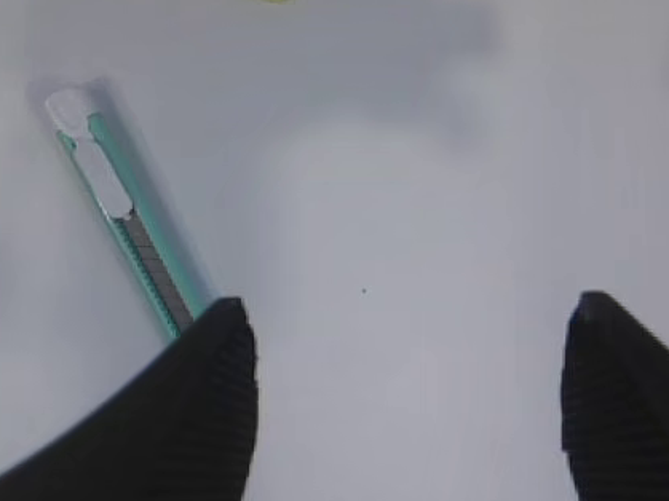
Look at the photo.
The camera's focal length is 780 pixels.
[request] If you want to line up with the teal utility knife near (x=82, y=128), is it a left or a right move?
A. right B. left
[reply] B
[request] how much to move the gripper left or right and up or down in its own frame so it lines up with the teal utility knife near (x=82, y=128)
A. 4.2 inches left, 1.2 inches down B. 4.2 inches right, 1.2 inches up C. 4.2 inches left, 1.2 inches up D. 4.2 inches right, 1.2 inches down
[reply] A
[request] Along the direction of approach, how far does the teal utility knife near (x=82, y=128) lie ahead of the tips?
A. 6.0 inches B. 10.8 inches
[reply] A
